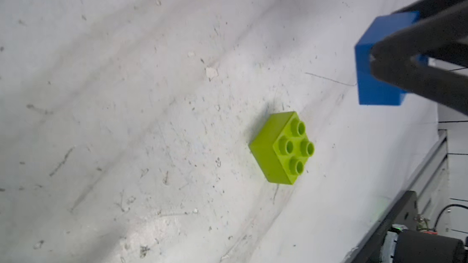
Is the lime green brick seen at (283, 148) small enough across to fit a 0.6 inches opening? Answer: No
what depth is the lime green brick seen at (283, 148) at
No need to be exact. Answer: 0.17 metres
